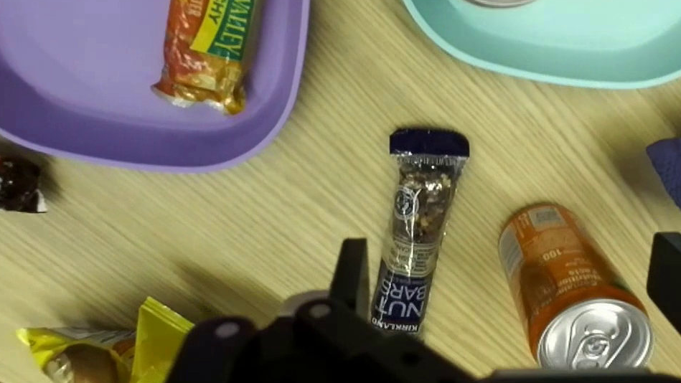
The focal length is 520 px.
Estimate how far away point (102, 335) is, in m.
0.33
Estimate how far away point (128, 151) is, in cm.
28.4
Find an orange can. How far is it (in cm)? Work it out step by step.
Location: (570, 282)
Opposite edges: (516, 308), (617, 275)
Apparent size = sqrt((617 - 516)^2 + (308 - 275)^2) = 106 px
Physical size: about 5.1 cm
Depth = focal length * physical size / apparent size = 520 * 5.1 / 106 = 25.0 cm
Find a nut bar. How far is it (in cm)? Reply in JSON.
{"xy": [413, 232], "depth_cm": 30.7}
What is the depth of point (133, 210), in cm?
32.1
